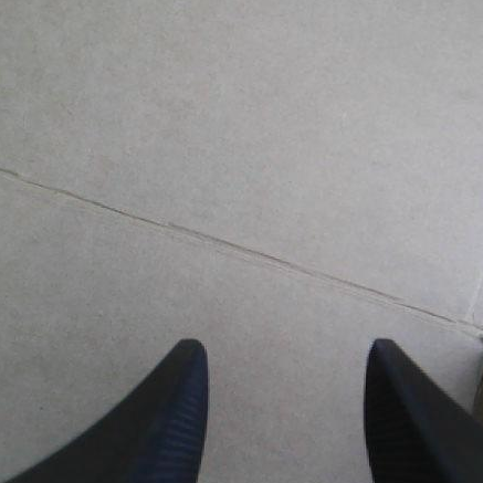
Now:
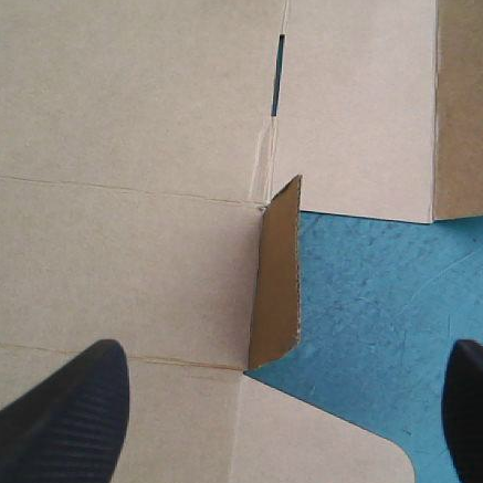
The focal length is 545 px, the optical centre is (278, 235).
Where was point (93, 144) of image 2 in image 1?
[232, 170]
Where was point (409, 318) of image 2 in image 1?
out of view
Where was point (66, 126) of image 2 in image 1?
[195, 131]
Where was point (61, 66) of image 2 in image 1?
[202, 26]
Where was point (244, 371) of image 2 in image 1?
out of view
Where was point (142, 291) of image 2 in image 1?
[270, 444]
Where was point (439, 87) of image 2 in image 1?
out of view
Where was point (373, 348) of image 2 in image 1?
out of view
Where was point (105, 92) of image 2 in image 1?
[265, 85]
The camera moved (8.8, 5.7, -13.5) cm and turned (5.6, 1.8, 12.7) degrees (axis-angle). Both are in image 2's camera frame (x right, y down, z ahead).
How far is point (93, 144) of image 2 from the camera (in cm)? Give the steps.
Match in image 1: (232, 170)
Lens distortion: small
Corrected for the turn = (232, 170) rotated by (-5.6, -1.8, -12.7) degrees = (208, 237)
Shift in x = 208 - 93 = 115 px
Pixels from centre = 208 - 278 = -70 px
Depth = (focal length × move right - pixels from centre × move ahead) / shift = (545 × 8.8 - (-70) × (-13.5)) / 115 = (4796 - 945) / 115 = 3851 / 115 = 33.5 cm
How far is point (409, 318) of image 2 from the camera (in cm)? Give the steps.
Match in image 1: out of view, so can't triangulate
Depth by eye ≈ 32.2 cm
